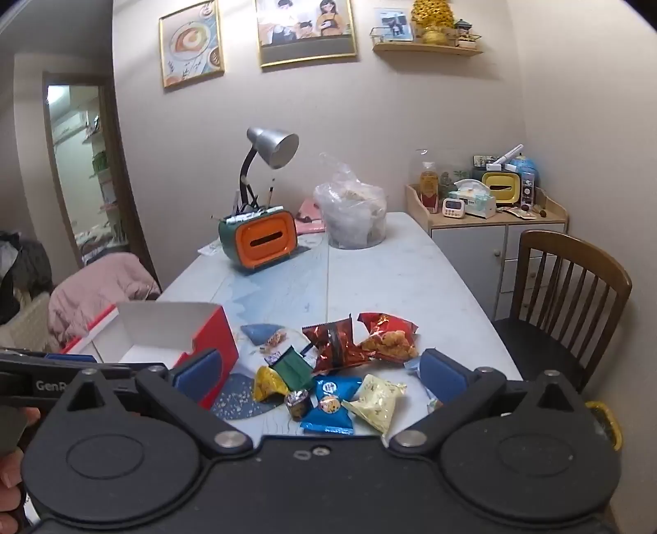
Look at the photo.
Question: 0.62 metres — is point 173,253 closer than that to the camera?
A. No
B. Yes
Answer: A. No

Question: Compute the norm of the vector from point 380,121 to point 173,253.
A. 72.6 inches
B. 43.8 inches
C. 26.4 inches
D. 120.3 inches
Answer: B. 43.8 inches

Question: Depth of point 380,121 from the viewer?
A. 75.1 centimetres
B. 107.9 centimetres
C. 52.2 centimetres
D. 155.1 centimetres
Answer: B. 107.9 centimetres

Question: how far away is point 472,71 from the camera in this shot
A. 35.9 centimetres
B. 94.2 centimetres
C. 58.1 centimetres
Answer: B. 94.2 centimetres

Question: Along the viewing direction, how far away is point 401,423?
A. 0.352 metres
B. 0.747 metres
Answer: A. 0.352 metres

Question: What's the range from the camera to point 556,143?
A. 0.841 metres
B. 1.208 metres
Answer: A. 0.841 metres

